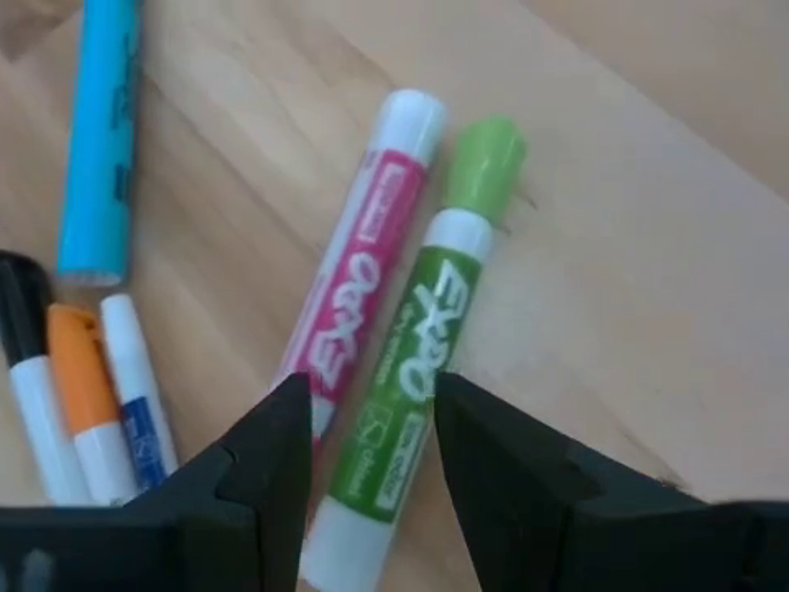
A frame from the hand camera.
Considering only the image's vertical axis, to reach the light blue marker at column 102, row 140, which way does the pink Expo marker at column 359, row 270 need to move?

Up.

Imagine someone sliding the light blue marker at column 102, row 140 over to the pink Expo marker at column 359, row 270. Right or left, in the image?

Right.

